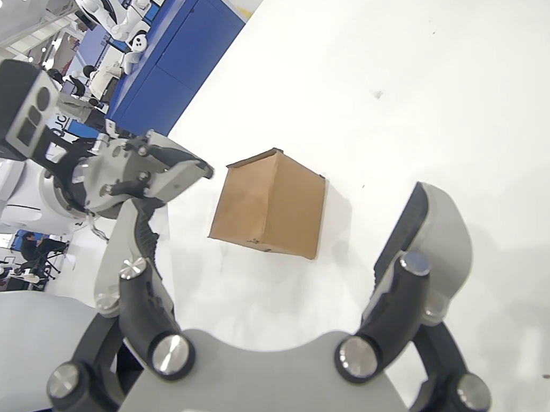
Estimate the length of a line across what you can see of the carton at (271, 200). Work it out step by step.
True size ≈ 10.6 cm
Opposite edges: (222, 188), (322, 213)
Apparent size = √((322 − 222)² + (213 − 188)²) = 103 px
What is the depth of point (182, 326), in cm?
35.5
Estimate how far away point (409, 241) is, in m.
0.08
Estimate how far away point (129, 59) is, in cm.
113.0
